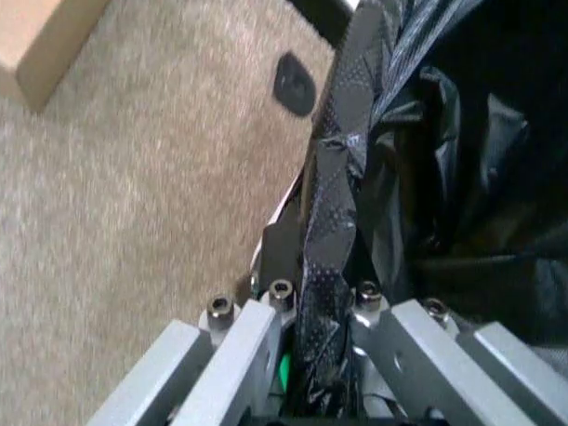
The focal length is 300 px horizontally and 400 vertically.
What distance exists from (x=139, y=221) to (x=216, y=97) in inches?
5.18

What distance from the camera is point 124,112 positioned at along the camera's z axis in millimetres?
283

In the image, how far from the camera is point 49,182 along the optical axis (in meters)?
0.24

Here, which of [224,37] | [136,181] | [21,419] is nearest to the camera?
[21,419]

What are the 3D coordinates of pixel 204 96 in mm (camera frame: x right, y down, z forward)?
(-87, -95, 326)

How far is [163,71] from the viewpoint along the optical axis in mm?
308

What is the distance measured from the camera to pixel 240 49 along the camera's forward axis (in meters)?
0.36

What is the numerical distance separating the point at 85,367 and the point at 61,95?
17.5 centimetres

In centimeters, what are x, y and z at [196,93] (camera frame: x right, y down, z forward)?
(-9.4, -9.6, 32.3)

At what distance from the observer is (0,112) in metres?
0.23

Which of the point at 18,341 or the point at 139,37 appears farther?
the point at 139,37

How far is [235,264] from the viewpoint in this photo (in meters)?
0.31

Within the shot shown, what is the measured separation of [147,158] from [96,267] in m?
0.09

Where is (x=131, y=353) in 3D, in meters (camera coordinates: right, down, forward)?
(-0.130, 0.090, 0.252)

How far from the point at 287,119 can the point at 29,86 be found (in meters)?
0.25

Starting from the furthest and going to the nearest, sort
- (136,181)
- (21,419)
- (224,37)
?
(224,37) → (136,181) → (21,419)

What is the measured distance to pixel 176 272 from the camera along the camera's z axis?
0.922 ft

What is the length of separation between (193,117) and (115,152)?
8.1cm

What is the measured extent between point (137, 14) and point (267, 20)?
0.15 m

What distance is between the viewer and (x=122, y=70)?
0.946ft

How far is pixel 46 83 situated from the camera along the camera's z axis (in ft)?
0.79

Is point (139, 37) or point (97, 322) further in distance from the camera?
point (139, 37)

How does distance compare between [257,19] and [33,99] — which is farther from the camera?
[257,19]
